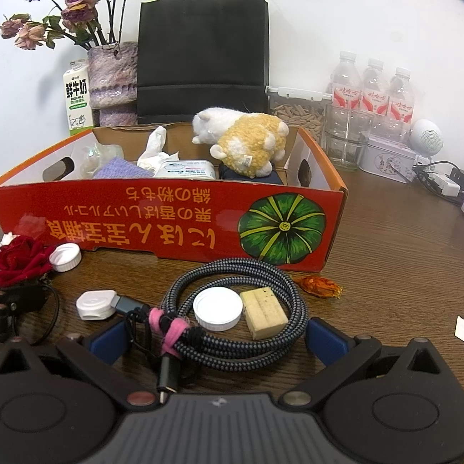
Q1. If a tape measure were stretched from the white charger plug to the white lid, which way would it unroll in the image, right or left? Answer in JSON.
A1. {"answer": "right"}

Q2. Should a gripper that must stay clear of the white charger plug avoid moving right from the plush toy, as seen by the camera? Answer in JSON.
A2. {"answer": "no"}

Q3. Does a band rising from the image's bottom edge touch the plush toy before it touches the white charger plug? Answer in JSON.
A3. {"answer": "no"}

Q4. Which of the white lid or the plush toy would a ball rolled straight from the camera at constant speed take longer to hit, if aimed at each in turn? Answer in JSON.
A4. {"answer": "the plush toy"}

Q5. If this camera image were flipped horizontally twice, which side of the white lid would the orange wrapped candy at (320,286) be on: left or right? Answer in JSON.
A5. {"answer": "right"}

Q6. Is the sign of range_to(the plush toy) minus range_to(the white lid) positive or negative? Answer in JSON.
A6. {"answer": "positive"}

